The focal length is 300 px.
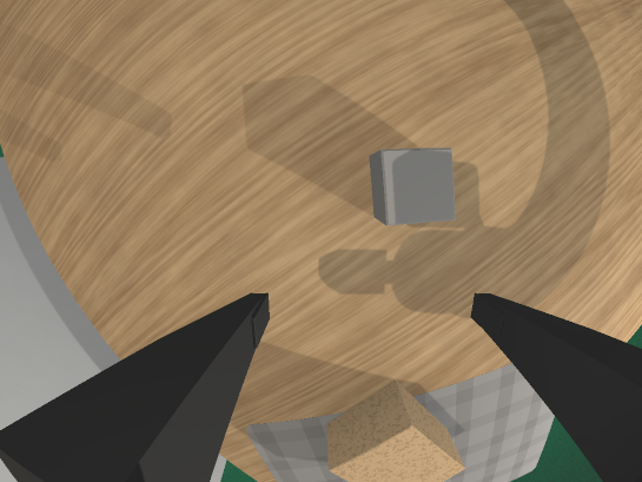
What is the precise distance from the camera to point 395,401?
20.8 centimetres

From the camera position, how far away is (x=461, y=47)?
17.7 cm

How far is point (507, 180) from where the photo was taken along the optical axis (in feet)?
0.648

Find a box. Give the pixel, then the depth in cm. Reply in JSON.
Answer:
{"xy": [391, 447], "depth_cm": 17.9}

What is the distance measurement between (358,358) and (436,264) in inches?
3.82

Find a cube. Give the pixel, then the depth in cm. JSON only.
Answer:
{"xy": [412, 185], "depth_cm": 15.8}

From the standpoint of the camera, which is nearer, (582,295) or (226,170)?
(226,170)

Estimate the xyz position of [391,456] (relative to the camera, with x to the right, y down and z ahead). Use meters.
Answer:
(0.053, 0.164, 0.181)

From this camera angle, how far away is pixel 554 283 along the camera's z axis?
0.704ft

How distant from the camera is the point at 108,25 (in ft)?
0.552

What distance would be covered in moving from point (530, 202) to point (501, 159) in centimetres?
4.5

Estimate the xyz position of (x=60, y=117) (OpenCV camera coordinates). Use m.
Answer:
(-0.239, -0.116, 0.184)

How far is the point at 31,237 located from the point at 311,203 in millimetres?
709

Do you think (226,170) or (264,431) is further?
(264,431)

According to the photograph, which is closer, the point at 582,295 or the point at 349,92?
the point at 349,92

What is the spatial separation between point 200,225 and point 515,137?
0.820 ft

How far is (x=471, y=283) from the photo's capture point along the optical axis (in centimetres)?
21.4

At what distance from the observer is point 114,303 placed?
8.57 inches

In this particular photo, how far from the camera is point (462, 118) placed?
0.189 metres
